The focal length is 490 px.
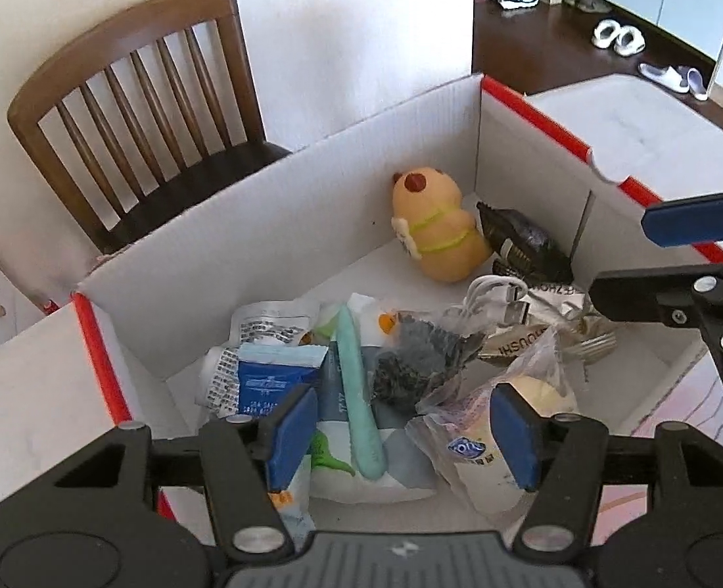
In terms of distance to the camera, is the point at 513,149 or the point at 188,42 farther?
the point at 188,42

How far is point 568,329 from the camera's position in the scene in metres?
0.247

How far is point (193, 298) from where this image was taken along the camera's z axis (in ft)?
0.914

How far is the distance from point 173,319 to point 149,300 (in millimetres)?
25

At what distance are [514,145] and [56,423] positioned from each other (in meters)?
0.374

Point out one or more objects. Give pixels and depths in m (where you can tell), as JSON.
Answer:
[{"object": "wooden chair", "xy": [146, 102], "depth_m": 0.818}, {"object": "blue packet", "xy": [271, 381], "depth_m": 0.237}, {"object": "mint green stick", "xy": [357, 385], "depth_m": 0.248}, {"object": "yellow plush toy", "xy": [439, 227], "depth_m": 0.291}, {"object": "white USB cable", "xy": [501, 293]}, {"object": "bagged bun", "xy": [531, 398]}]

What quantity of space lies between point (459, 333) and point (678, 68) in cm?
221.4

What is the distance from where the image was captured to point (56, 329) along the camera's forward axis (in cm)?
34.8

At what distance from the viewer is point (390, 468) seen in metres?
0.234

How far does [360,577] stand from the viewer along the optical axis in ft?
0.173

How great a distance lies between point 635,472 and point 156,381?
0.278m

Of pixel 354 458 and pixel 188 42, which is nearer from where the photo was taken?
pixel 354 458

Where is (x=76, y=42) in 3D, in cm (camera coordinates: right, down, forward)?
(-48.0, -40.4, 63.6)

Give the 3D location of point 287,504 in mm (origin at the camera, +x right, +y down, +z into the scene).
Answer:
(-36, 99, 217)

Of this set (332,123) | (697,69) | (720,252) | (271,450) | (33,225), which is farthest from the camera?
(697,69)

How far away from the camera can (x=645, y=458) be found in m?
0.082

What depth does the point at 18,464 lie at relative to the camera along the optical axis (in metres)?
0.284

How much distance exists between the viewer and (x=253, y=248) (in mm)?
282
